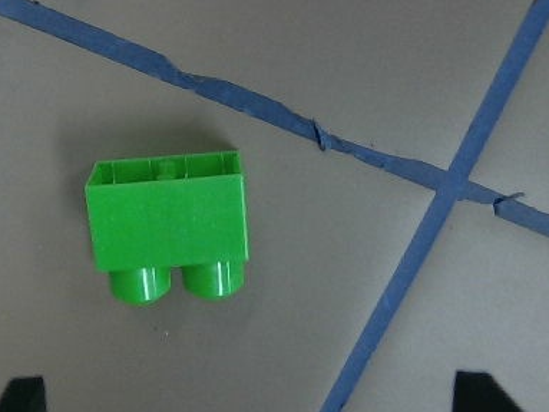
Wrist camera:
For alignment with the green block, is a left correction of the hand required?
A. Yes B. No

A

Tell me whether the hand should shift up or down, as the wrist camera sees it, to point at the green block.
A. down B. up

B

